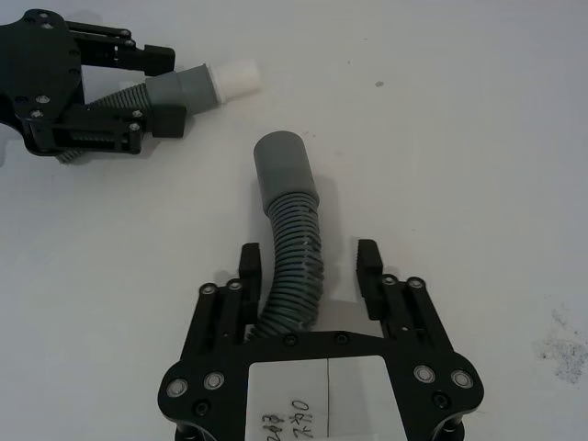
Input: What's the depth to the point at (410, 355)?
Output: roughly 11.1 cm
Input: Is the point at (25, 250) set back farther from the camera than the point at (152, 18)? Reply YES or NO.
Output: NO
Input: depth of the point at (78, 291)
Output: roughly 16.7 cm
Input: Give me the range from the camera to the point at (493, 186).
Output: roughly 17.9 cm
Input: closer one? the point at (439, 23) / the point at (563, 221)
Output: the point at (563, 221)
